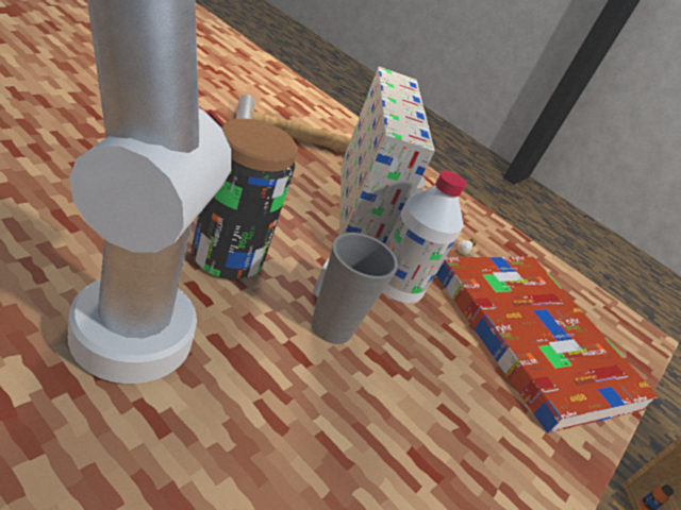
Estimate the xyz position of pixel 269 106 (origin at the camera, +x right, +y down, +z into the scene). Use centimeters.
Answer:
(-12.0, -25.2, 94.1)

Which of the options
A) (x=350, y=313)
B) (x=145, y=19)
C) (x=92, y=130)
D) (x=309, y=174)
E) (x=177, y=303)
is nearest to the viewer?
(x=145, y=19)

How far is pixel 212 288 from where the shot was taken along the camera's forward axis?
1.861ft

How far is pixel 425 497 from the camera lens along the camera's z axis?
462 mm

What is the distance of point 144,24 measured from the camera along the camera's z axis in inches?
11.91

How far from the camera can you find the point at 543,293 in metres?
0.719

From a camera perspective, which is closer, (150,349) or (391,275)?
(150,349)

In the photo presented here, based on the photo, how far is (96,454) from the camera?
15.79 inches

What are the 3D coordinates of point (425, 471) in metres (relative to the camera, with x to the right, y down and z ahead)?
(0.074, 0.188, 0.482)

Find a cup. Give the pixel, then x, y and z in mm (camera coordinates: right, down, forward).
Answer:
[350,286], at (9, 29, 507)

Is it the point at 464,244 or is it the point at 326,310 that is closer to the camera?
the point at 326,310

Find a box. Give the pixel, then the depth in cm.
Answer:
(384, 156), 61.7 cm

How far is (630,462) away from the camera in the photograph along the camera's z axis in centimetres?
184.1

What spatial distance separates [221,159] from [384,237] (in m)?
0.323

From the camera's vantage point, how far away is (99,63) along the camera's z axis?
32.4 centimetres

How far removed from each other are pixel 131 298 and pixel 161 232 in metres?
0.085

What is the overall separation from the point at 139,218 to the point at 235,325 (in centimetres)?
20.6

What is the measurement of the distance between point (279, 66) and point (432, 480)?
86.4cm

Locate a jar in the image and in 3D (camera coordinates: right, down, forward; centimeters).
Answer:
(245, 201), at (-8.9, -5.0, 51.8)

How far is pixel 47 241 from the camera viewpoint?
0.542 meters

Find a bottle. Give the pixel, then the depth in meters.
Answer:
[425,237], 0.597 meters
